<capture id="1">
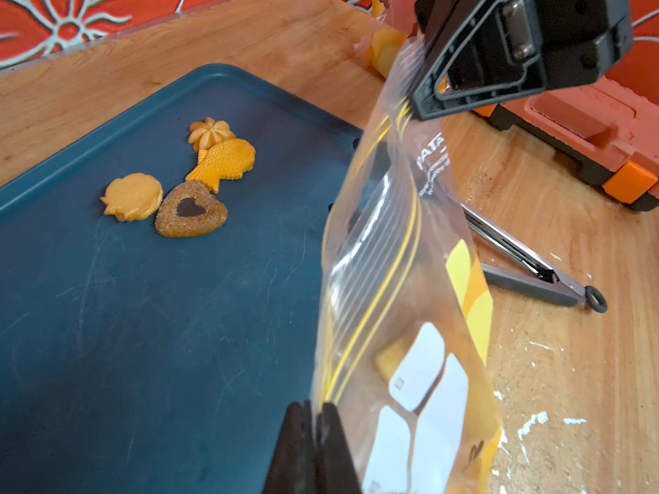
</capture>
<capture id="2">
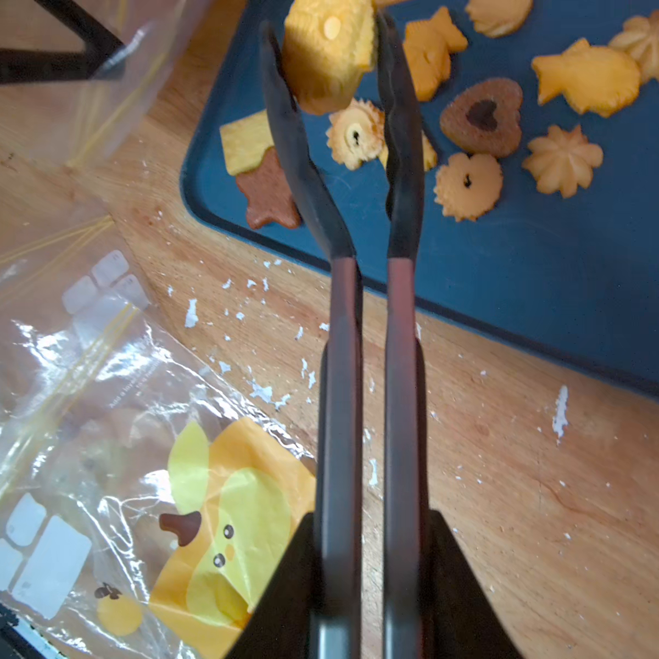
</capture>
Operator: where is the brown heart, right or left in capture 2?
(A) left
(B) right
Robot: (B) right
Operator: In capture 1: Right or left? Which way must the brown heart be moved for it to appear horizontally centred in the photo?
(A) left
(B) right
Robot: (B) right
